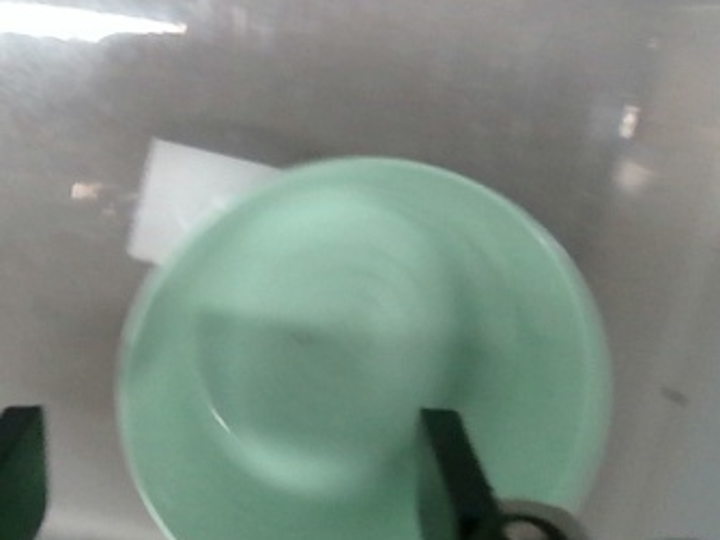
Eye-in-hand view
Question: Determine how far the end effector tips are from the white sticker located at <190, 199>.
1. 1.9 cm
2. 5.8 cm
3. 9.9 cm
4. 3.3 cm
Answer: 3. 9.9 cm

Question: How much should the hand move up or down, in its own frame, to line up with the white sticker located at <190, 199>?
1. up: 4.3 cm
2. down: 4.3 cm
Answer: 1. up: 4.3 cm

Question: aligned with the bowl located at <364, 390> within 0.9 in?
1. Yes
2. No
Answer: 2. No

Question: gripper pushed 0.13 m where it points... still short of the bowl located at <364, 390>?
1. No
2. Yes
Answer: 1. No

